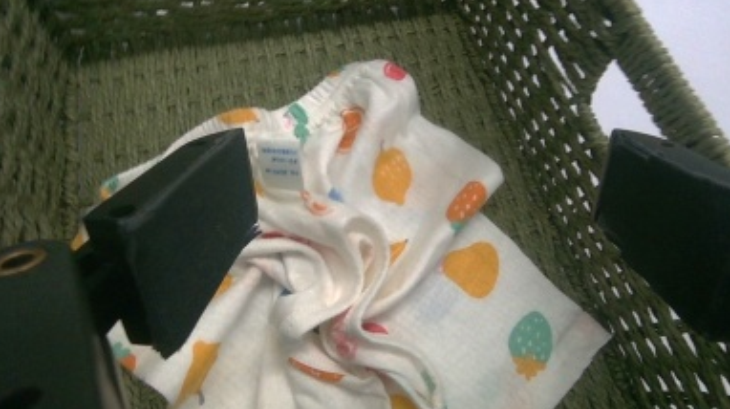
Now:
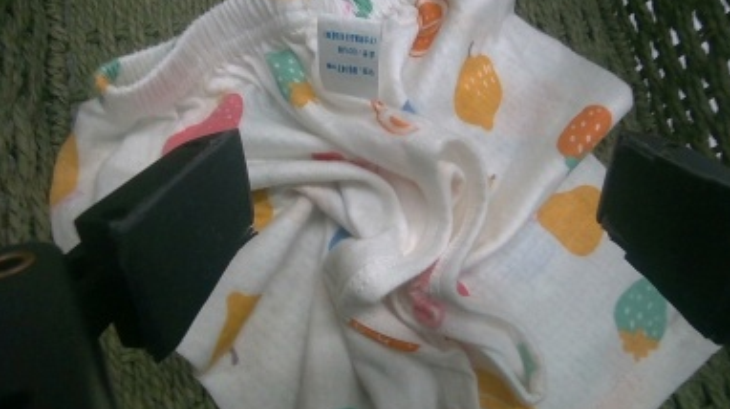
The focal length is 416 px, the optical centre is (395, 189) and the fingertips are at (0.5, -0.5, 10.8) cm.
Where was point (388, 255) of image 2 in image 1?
[311, 304]
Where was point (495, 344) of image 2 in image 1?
[398, 369]
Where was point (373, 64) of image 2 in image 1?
[297, 167]
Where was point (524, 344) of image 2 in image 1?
[423, 368]
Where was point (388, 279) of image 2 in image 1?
[309, 321]
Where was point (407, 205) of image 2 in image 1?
[334, 267]
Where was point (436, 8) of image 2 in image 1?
[356, 116]
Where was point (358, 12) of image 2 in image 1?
[297, 124]
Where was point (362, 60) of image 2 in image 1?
[289, 165]
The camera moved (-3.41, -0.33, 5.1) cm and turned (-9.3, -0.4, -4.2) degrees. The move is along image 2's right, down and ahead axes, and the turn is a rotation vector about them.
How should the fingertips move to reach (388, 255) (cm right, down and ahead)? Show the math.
Match in image 1: (311, 304)
Lens distortion: small
Corrected for the turn = (311, 304) rotated by (9.3, 0.4, 4.2) degrees = (311, 228)
Shift in x = 311 − 388 = -77 px
Pixels from centre = 311 − 395 = -84 px
Depth = (focal length × move right − pixels from centre × move ahead) ÷ shift = (416 × (-3.41) − (-84) × 5.1) ÷ (-77) = (-1418.56 − (-428.4)) ÷ (-77) = -990.16 ÷ (-77) = 12.9 cm
Right of the camera = (x − centre x) × depth ÷ focal length = (388 − 395) × 12.9 ÷ 416 = -0.2 cm
Down from the camera = (y − centre y) × depth ÷ focal length = (255 − 189) × 12.9 ÷ 416 = 2.0 cm
Offset = (right, down, depth) − fingertips = (-0.2, 2.0, 12.9) − (0.5, -0.5, 10.8) = (-0.7, 2.5, 2.1) cm
Would the fingertips close on that exact spot? no
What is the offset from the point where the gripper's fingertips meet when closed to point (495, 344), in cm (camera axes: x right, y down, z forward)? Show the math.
Match in image 1: (398, 369)
Lens distortion: small
Corrected for the turn = (398, 369) rotated by (9.3, 0.4, 4.2) degrees = (391, 293)
Shift in x = 391 − 495 = -104 px
Pixels from centre = 391 − 395 = -4 px
Depth = (focal length × move right − pixels from centre × move ahead) ÷ shift = (416 × (-3.41) − (-4) × 5.1) ÷ (-104) = (-1418.56 − (-20.4)) ÷ (-104) = -1398.16 ÷ (-104) = 13.4 cm
Right of the camera = (x − centre x) × depth ÷ focal length = (495 − 395) × 13.4 ÷ 416 = 3.2 cm
Down from the camera = (y − centre y) × depth ÷ focal length = (344 − 189) × 13.4 ÷ 416 = 5.0 cm
Offset = (right, down, depth) − fingertips = (3.2, 5.0, 13.4) − (0.5, -0.5, 10.8) = (2.7, 5.5, 2.6) cm
Would the fingertips close on that exact spot? no
